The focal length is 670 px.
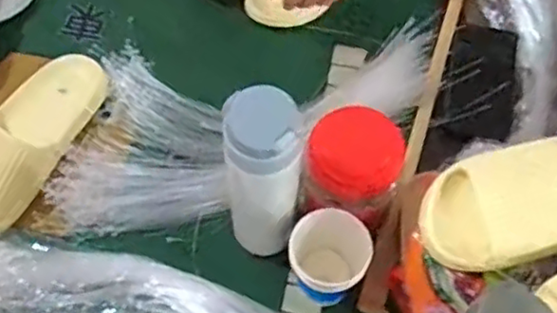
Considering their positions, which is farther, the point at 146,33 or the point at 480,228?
the point at 146,33

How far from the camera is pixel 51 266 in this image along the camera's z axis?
2.146 feet

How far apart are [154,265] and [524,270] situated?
1.176 feet

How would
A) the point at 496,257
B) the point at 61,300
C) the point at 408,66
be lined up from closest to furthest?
the point at 496,257 → the point at 61,300 → the point at 408,66

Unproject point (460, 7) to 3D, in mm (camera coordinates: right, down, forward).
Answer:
(233, -192, 867)

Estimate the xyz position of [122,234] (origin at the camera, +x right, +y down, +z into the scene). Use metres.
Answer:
(-0.166, 0.083, 0.708)

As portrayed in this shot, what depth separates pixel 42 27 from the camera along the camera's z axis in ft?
2.801

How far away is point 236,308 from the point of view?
0.646 meters

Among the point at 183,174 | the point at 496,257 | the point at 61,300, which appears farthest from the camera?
the point at 183,174

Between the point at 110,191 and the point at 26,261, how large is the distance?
0.376 ft

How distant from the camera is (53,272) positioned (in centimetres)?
64.9

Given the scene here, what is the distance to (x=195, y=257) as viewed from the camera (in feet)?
2.272

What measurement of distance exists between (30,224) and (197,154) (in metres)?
0.196

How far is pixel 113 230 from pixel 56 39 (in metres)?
0.289

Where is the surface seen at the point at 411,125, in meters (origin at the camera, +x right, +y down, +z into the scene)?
(0.152, -0.035, 0.772)

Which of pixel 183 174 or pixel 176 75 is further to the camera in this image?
pixel 176 75

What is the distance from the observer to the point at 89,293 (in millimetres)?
650

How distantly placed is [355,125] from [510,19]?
13.98 inches

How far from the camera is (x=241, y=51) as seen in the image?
0.870 m

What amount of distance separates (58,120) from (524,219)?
52.6 cm

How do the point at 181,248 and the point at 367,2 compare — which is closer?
the point at 181,248

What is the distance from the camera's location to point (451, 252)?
59.7 cm

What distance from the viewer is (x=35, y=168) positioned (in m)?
0.716
